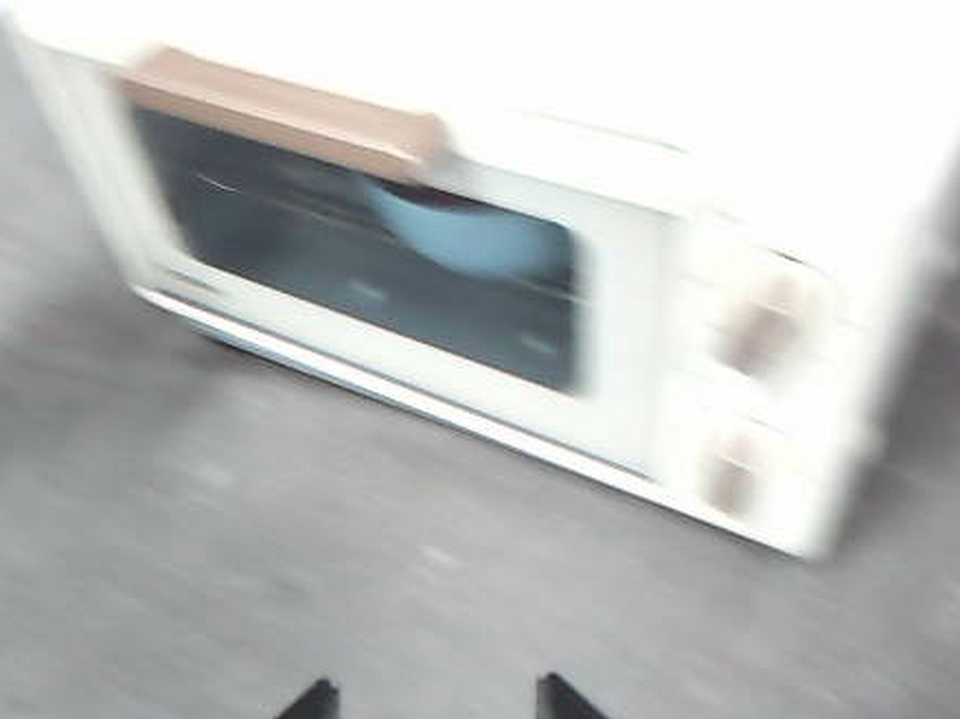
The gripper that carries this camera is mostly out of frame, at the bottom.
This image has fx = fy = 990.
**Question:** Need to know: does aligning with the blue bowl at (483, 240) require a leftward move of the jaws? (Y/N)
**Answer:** N.

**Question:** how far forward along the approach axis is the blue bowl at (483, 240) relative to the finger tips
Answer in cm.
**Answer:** 28.6 centimeters.

